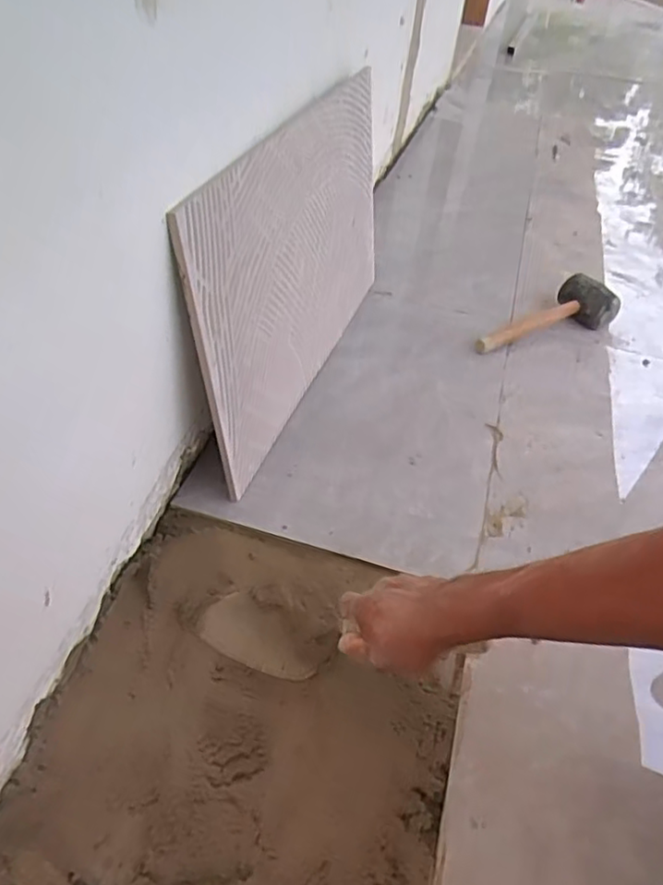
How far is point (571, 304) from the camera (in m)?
1.057
